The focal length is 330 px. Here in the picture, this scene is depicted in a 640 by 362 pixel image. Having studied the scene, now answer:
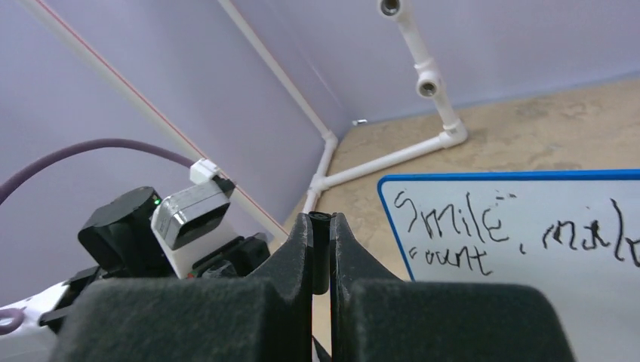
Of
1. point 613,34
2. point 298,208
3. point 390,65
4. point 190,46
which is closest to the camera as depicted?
point 613,34

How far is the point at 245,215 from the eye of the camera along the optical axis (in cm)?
80.5

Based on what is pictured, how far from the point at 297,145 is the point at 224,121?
0.702 ft

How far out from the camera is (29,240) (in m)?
0.552

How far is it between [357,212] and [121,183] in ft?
1.561

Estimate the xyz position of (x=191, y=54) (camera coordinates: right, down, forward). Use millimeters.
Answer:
(-299, -290, 722)

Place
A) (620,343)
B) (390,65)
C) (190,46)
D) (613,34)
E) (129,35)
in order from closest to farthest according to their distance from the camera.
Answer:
(620,343)
(613,34)
(129,35)
(190,46)
(390,65)

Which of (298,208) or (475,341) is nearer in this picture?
(475,341)

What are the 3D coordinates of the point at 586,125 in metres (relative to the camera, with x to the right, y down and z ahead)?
(0.397, -0.091, 0.493)

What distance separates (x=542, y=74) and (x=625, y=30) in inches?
5.01

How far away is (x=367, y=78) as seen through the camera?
862 mm

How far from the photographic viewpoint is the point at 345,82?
0.918 meters

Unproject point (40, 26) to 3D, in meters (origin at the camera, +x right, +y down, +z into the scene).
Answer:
(-0.493, -0.274, 0.559)

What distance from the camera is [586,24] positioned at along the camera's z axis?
0.517m

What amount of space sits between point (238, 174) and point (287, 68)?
0.324 m

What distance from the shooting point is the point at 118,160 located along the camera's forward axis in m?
0.636

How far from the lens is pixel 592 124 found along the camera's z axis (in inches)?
19.22

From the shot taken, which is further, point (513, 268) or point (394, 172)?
point (394, 172)

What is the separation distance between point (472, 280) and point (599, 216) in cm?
14.0

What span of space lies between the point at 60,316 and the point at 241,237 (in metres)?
0.182

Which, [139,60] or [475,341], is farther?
[139,60]

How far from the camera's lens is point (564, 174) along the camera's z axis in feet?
0.726

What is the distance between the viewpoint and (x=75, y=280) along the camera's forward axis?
12.57 inches
